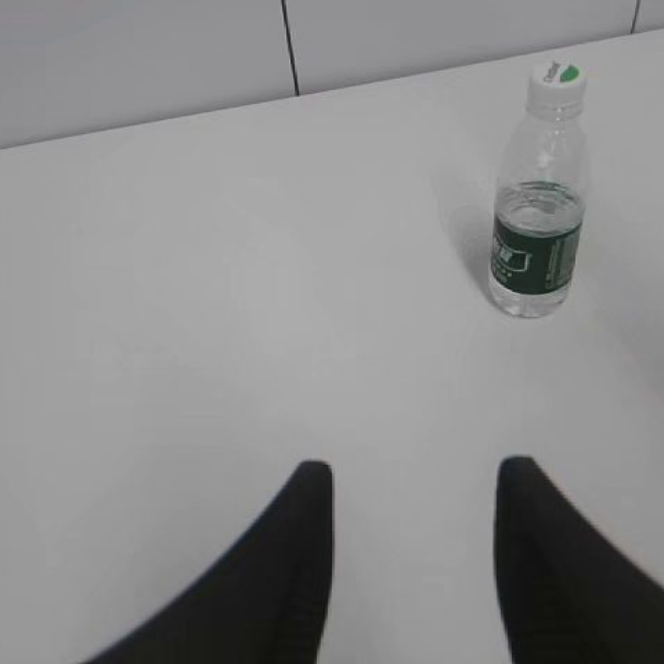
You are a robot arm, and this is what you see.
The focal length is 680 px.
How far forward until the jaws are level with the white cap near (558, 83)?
28 cm

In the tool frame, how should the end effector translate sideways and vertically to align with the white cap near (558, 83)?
right by 8 cm and up by 6 cm

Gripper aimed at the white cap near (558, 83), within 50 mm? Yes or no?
no

